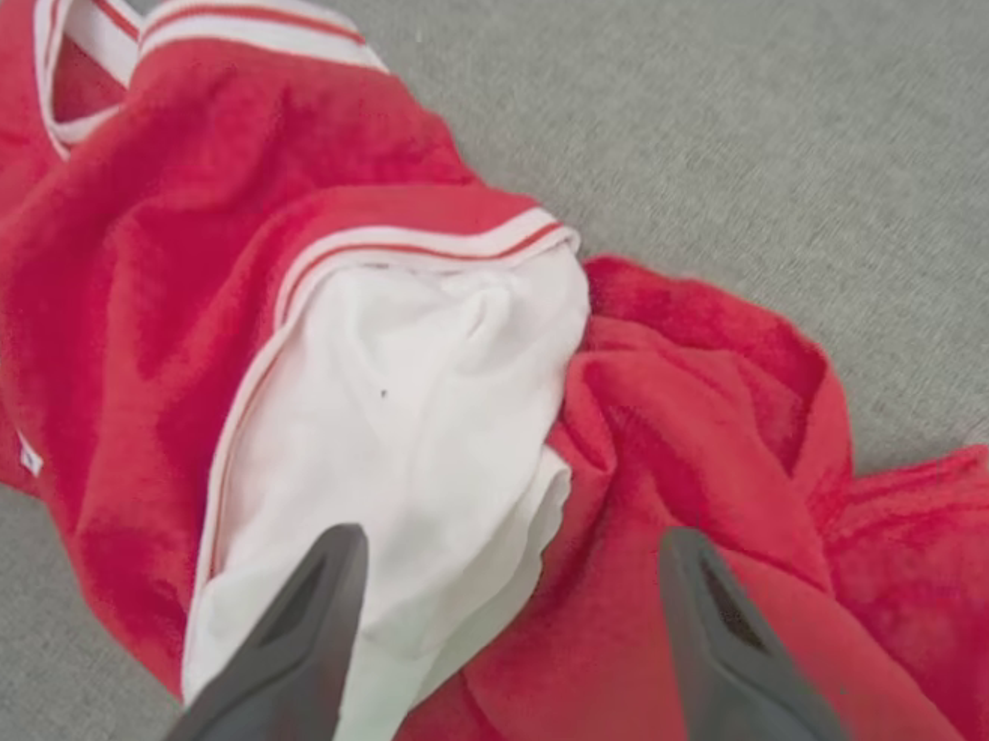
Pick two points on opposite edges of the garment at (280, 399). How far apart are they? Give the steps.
True span ≈ 15.1 cm
Edge pixels: (118, 638), (453, 144)
Span in the image = sqrt((453 - 118)^2 + (638 - 144)^2) = 597 px
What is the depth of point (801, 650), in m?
0.13
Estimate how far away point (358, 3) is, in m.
0.24
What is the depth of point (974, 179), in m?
0.21
